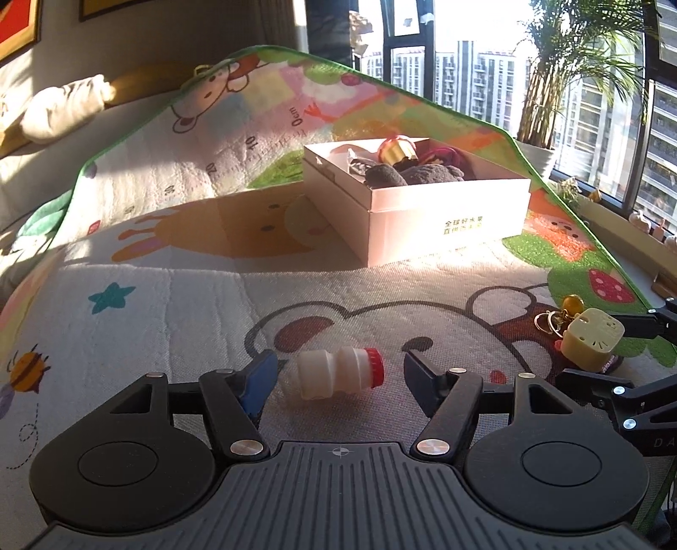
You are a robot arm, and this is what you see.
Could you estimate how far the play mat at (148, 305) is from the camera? Approximately 22.0 cm
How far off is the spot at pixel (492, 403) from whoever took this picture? Approximately 8.6 cm
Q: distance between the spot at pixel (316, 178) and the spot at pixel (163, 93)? Approximately 105.9 cm
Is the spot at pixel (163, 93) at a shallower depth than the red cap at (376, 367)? No
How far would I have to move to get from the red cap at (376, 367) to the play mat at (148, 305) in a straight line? Approximately 18.7 cm
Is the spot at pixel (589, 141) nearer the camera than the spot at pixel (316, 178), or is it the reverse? The spot at pixel (316, 178)
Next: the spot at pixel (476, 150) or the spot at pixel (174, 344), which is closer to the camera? The spot at pixel (174, 344)
